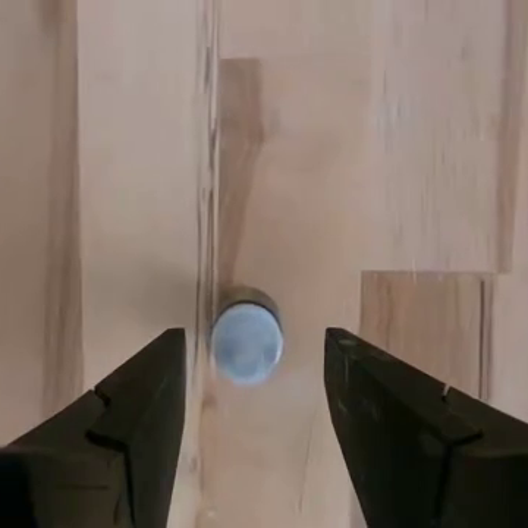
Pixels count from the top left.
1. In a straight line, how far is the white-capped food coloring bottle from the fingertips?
about 0.4 centimetres
